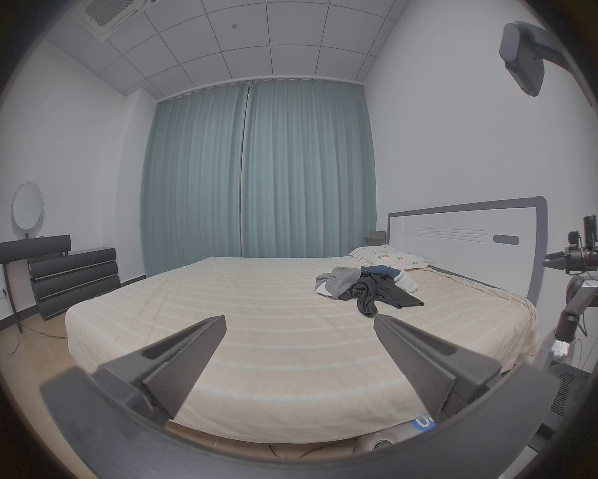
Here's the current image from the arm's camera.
distance camera to the spot at pixel 162,225 - 1.82 meters
the spot at pixel 398,153 distance from viewpoint - 1.35 meters
proximity winner the spot at pixel 387,299 vs the spot at pixel 388,195 - the spot at pixel 387,299
line length the spot at pixel 197,297 to the spot at pixel 388,195 - 1.94 meters
